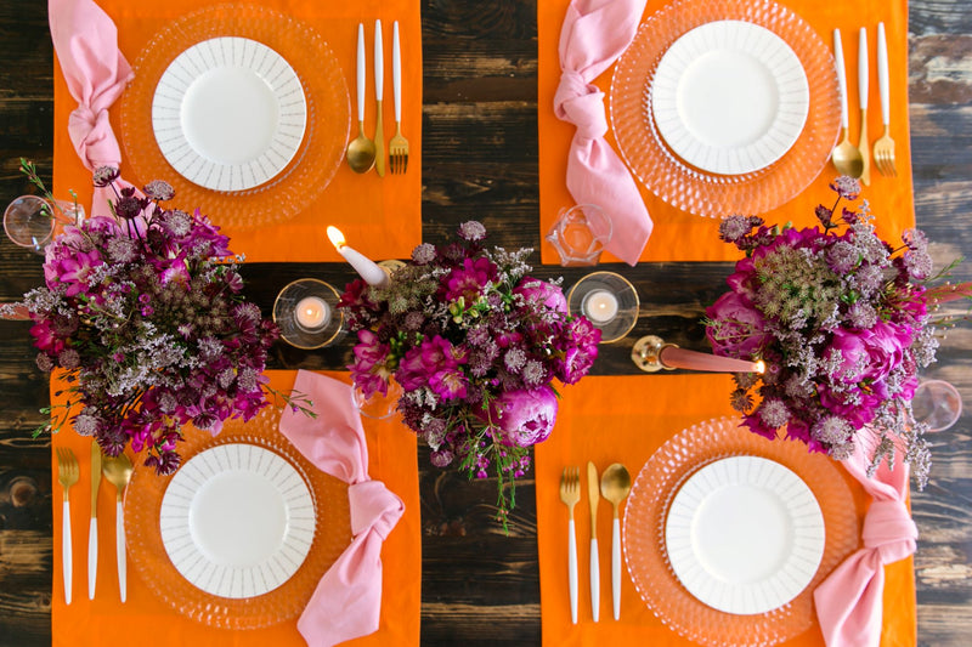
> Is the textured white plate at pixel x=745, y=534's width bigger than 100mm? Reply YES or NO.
YES
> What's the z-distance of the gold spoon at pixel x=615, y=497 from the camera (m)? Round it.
1.04m
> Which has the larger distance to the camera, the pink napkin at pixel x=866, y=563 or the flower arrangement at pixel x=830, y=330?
The pink napkin
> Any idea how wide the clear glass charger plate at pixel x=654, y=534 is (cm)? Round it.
32cm
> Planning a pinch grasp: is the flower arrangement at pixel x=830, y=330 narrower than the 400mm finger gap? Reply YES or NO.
YES
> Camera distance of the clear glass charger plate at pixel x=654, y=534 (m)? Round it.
1.03m
